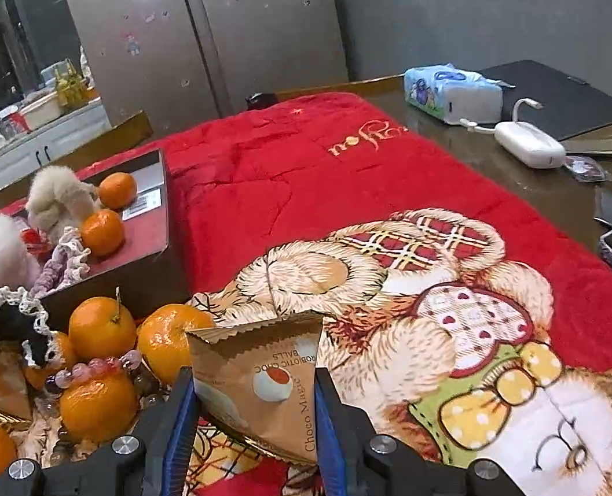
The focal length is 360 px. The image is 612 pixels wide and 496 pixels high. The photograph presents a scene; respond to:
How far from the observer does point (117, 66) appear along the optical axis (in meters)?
0.994

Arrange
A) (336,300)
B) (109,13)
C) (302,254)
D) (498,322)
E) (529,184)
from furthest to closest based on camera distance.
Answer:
1. (109,13)
2. (529,184)
3. (302,254)
4. (336,300)
5. (498,322)

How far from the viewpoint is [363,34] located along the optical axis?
3.641ft

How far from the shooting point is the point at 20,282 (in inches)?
8.03

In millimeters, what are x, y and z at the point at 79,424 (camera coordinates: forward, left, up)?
(117, 97, -75)

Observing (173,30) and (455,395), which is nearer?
(455,395)

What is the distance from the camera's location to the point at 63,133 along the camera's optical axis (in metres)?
1.367

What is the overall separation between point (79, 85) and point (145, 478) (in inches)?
73.97

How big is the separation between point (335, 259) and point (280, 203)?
89mm

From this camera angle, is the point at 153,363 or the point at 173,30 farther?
the point at 173,30

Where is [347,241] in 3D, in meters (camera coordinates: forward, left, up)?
(0.230, -0.027, 0.004)

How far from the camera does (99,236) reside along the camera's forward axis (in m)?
0.241

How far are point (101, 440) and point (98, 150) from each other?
2.596 feet

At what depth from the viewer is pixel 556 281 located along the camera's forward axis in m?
0.173

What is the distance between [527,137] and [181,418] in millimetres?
402

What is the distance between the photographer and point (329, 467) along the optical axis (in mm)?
74

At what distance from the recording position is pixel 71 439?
0.414 feet

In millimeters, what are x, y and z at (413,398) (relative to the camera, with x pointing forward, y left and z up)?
(137, -47, -62)

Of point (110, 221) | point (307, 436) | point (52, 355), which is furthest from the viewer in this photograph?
point (110, 221)

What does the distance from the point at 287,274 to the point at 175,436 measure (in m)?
0.143

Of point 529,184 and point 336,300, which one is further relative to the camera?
point 529,184

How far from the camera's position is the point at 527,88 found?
427 millimetres

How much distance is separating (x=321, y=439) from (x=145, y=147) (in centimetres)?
51.3
